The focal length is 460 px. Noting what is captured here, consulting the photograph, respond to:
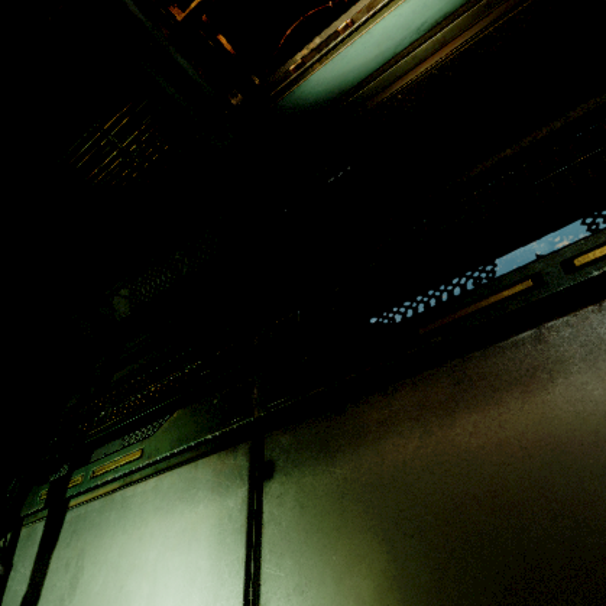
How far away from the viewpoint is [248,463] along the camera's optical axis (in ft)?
8.81

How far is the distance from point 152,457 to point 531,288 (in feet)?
8.75

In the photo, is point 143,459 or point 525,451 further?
point 143,459

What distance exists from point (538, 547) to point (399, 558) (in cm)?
55

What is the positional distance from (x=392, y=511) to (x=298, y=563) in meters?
0.54

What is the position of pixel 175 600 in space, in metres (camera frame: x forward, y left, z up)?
(2.48, 0.70, -1.64)

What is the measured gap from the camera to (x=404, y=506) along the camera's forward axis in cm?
195

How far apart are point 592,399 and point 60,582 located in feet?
11.8

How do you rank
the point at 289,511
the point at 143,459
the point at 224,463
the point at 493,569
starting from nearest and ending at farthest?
the point at 493,569 < the point at 289,511 < the point at 224,463 < the point at 143,459

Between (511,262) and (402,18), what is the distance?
9.37 ft

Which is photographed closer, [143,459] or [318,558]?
[318,558]

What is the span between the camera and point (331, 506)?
85.5 inches

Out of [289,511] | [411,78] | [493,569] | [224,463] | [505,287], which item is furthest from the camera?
[411,78]

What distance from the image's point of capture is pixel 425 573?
68.7 inches

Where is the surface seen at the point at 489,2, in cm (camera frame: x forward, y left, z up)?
(285, -113, 180)

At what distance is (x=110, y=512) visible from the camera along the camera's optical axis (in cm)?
330

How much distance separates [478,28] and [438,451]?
8.38 ft

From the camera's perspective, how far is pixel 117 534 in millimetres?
3112

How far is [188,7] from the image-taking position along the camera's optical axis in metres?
3.86

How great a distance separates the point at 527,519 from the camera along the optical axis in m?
1.62

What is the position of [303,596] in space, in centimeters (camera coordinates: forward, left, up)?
(202, 0, -133)

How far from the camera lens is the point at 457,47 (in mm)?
2957

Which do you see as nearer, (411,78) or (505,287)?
(505,287)
